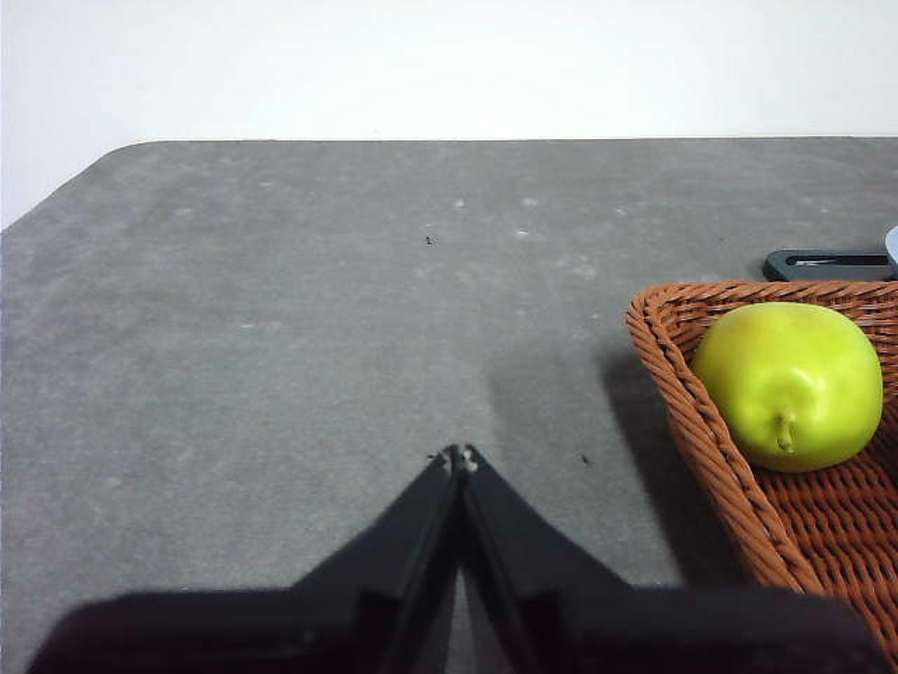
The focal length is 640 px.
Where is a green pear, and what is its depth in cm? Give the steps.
Location: (792, 385)
Edges: (751, 305), (845, 460)
Size in the image = √((845 − 751)² + (460 − 305)²) = 181 px
Physical size ≈ 7.0 cm
Distance = focal length × physical size ÷ size in the image = 640 × 7.0 ÷ 181 = 24.8 cm
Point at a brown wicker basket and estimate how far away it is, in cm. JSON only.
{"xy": [703, 407], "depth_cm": 24.4}
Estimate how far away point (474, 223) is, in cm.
53.1
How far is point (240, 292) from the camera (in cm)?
43.0
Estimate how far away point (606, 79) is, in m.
0.704
